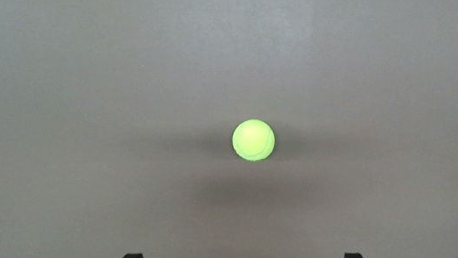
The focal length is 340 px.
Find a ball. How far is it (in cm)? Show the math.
Pixel: (252, 137)
Endpoints: (232, 140), (274, 140)
Span in pixels = 274 - 232 = 42 px
True span ≈ 6.2 cm
Distance from the camera = focal length * true span / span in pixels = 340 * 6.2 / 42 = 50.2 cm
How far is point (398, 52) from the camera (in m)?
0.49
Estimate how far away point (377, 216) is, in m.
0.55
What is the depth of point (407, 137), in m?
0.52
